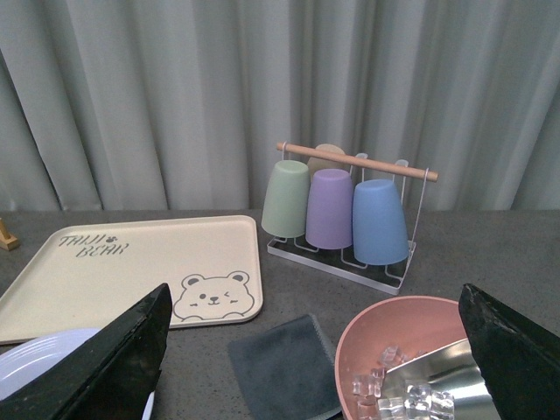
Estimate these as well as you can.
what depth is the spot at pixel x=47, y=53 at
I need it in centimetres. Digits only. 58.8
Compare the depth of the spot at pixel x=395, y=220 and the spot at pixel x=98, y=226; which is closer to the camera? spot at pixel x=395, y=220
How far does the camera sit from the spot at pixel x=17, y=388? I need it in centimetres. Digits only. 38.0
How much is the distance from the spot at pixel x=17, y=388 to the spot at pixel x=536, y=221? I need it in centimetres. Digits only. 88.7
How far off is the spot at pixel x=536, y=221 from whoever took this picture? I need it in centimetres. Digits only. 70.0
What is the distance between the spot at pixel x=515, y=313 and the spot at pixel x=98, y=226, measured point to point? I need it in centimetres. Digits only. 73.3
I need to know: is the spot at pixel x=515, y=313 over 4 cm from the camera? Yes
